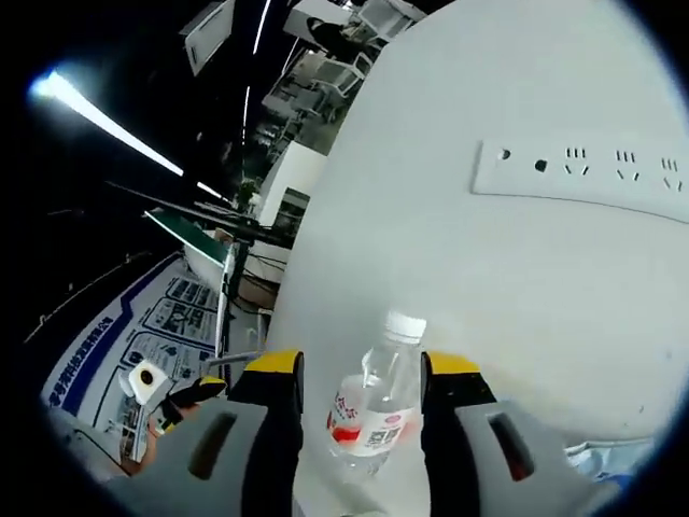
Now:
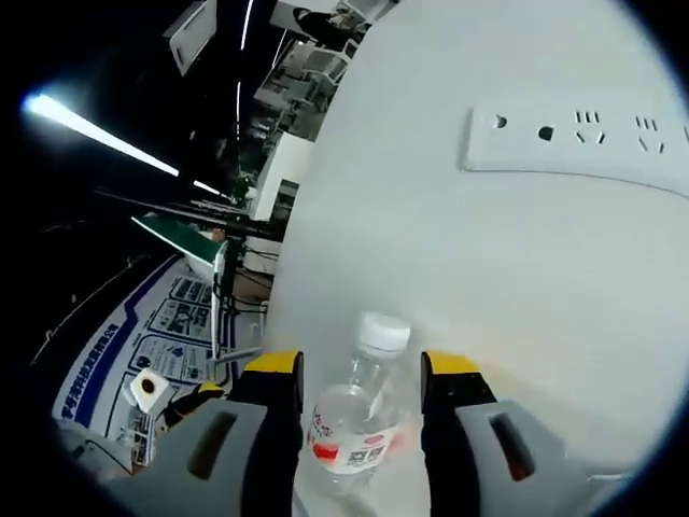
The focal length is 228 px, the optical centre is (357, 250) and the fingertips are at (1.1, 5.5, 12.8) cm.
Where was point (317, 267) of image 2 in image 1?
[329, 275]
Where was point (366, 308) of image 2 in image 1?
[373, 315]
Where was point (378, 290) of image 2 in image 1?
[384, 299]
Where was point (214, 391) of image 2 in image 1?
[216, 384]
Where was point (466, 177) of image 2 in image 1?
[473, 199]
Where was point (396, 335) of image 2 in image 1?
[416, 323]
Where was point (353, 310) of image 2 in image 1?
[360, 318]
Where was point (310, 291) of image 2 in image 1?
[321, 297]
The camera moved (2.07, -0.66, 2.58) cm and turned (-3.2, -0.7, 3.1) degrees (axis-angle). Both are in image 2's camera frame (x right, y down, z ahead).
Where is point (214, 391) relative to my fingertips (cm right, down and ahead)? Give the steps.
Same point in image 1: (216, 384)
Lens distortion: too large to triangulate
Depth by eye ≈ 20.8 cm
Right of the camera ≈ -18.6 cm
Down from the camera ≈ 18.3 cm
From the fingertips = (right, down, depth) - fingertips = (-18.6, 18.3, 20.8) - (1.1, 5.5, 12.8) = (-19.7, 12.8, 8.0) cm
Would closing now pinch that exact spot? no
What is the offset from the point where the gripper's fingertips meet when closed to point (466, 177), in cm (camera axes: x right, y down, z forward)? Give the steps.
Same point in image 1: (473, 199)
Lens distortion: too large to triangulate
Depth by eye ≈ 13.3 cm
Right of the camera ≈ 7.2 cm
Down from the camera ≈ -4.9 cm
From the fingertips = (right, down, depth) - fingertips = (7.2, -4.9, 13.3) - (1.1, 5.5, 12.8) = (6.1, -10.4, 0.5) cm
Would closing now pinch that exact spot? no
